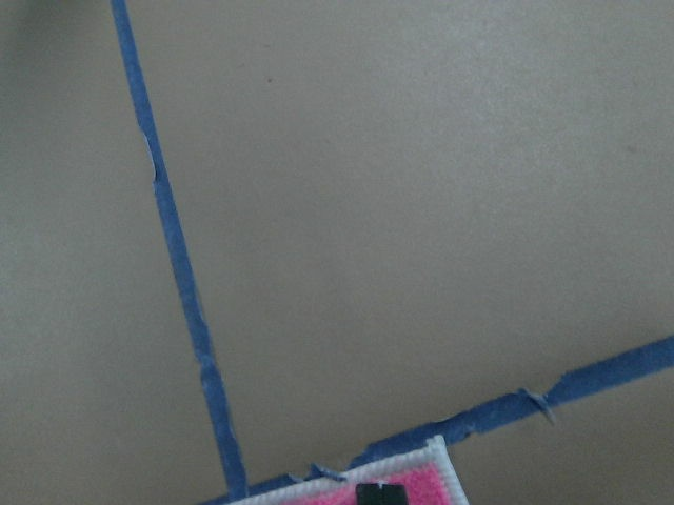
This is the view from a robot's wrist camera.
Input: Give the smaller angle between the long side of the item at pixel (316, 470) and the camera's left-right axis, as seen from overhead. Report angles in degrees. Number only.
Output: 0
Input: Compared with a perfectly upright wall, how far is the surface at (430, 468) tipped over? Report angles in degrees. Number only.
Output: 86
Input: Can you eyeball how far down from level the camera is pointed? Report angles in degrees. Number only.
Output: 68
